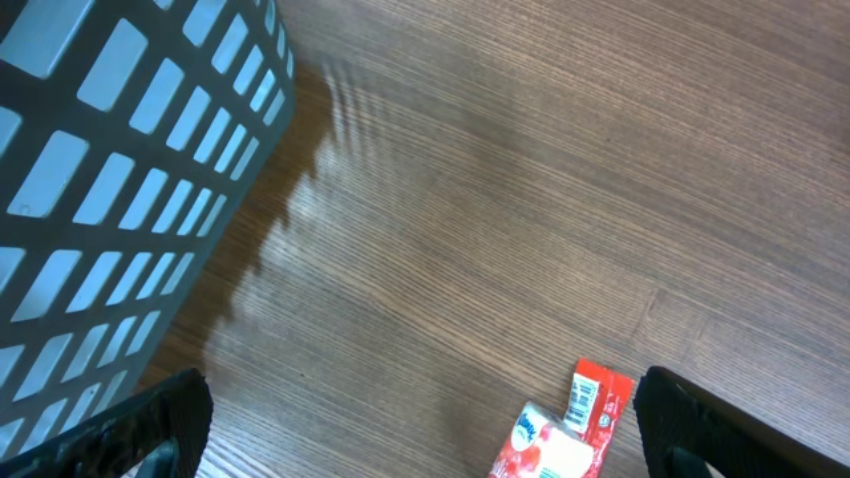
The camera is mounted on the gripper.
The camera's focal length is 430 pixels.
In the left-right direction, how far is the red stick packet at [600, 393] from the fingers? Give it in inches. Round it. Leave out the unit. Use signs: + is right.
4
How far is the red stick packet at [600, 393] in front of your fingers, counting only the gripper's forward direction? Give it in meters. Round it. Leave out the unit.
0.13
